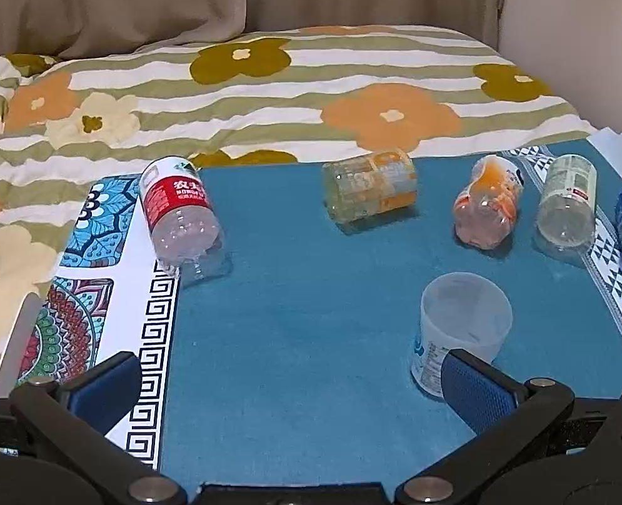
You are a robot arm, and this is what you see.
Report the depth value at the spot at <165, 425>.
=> Its depth is about 30.6 cm.
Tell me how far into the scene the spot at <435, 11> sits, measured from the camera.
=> Its depth is about 144.4 cm.
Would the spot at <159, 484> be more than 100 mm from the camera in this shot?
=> No
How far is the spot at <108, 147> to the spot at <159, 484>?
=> Somewhere around 97.5 cm.
